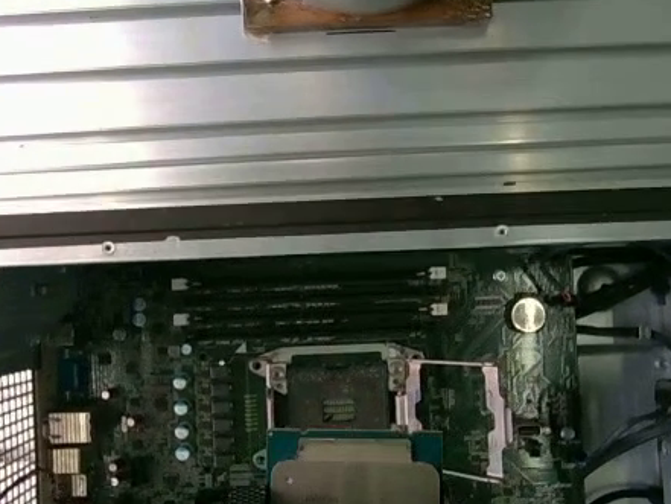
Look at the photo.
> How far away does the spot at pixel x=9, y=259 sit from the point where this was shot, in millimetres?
209 millimetres.
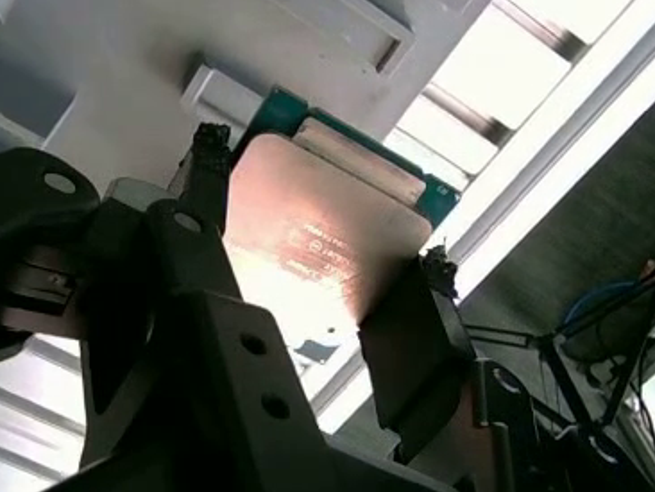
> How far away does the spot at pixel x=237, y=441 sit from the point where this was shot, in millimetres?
70 millimetres.
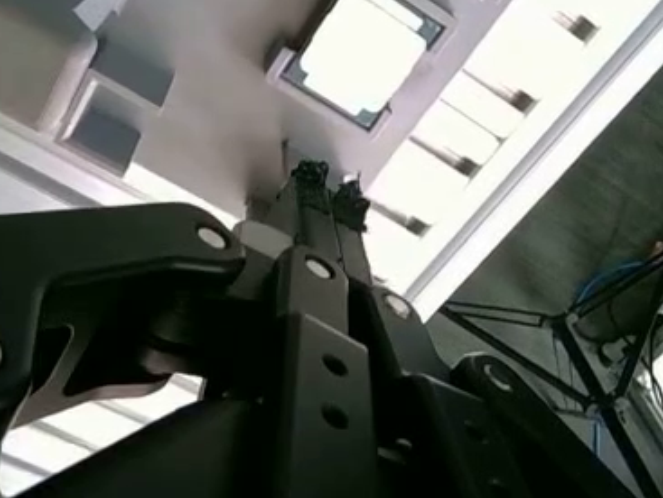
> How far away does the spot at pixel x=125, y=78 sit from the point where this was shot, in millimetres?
292 millimetres.
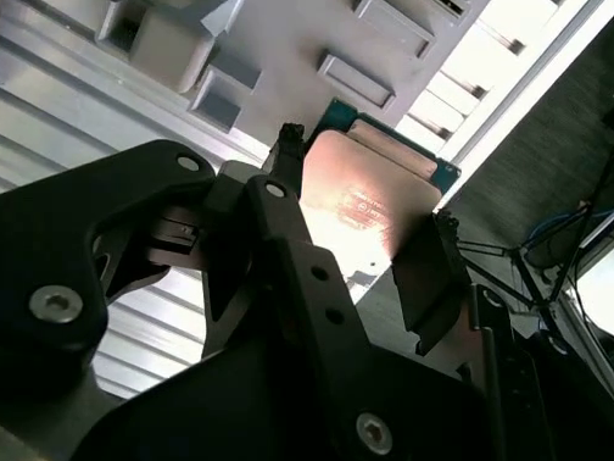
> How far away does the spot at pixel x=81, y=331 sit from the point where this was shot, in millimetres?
63 millimetres.
